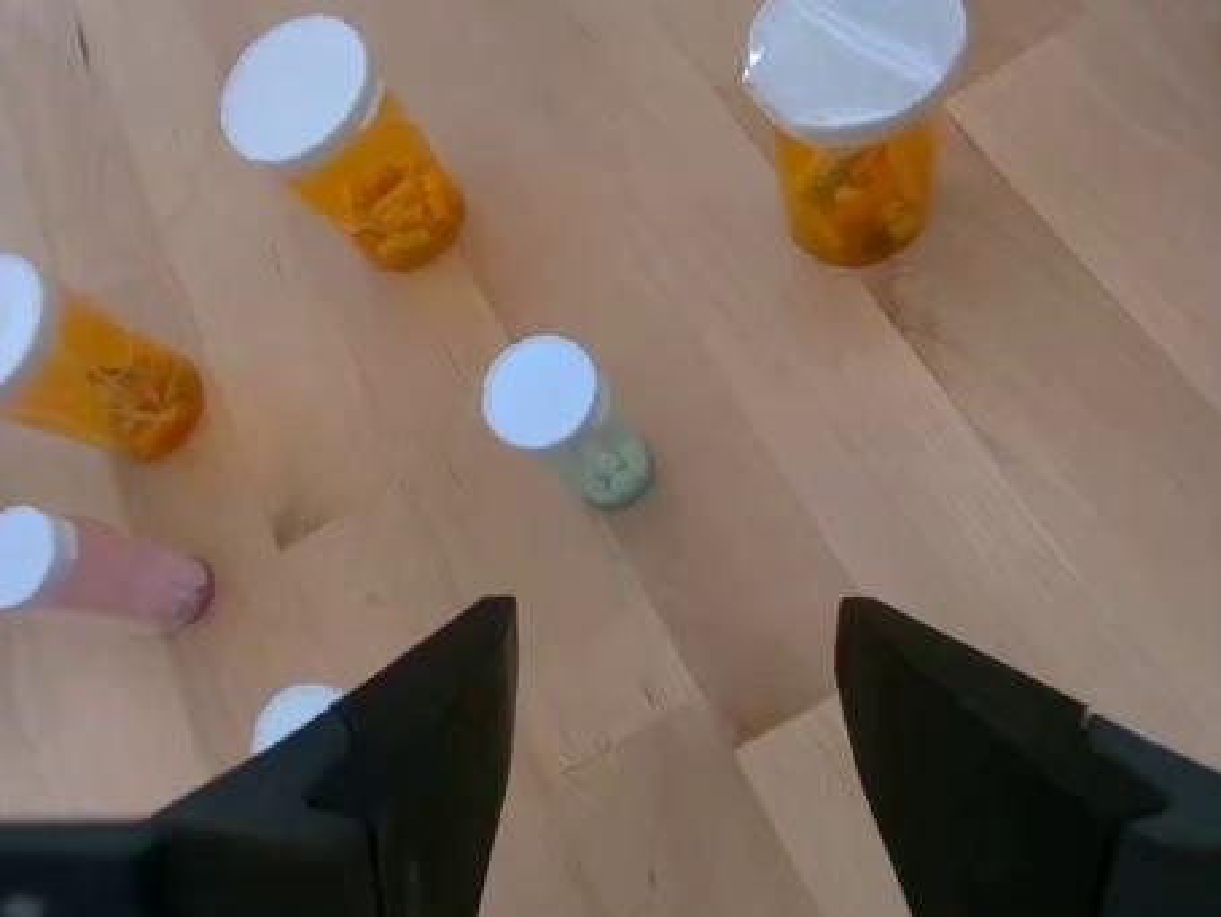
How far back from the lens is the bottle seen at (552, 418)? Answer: Looks like 18.5 centimetres.
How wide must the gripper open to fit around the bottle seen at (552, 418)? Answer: I'd put it at 2.1 centimetres.
